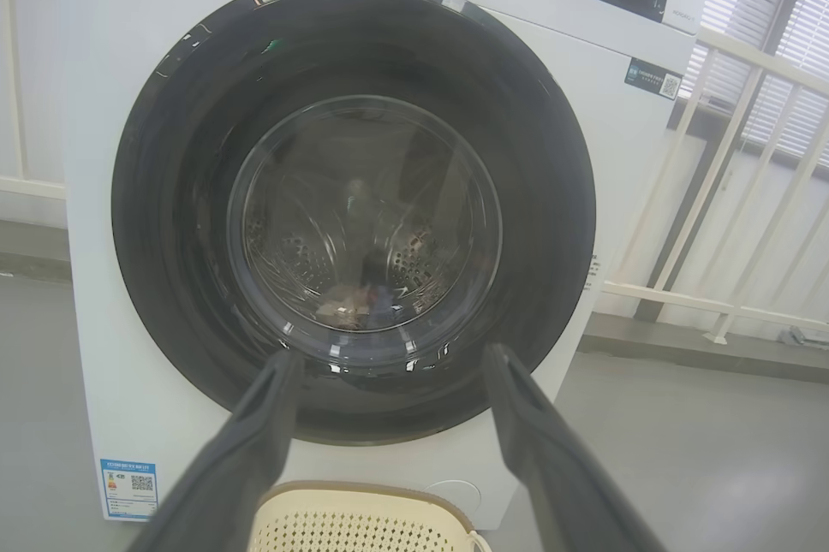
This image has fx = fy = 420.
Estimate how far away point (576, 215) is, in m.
0.442
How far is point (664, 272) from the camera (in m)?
1.684
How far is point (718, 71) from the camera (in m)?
1.381
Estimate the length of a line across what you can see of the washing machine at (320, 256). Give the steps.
Actual span ≈ 60.2 cm
Endpoints: (72, 256), (611, 256)
Span in pixels = 611 - 72 = 539 px
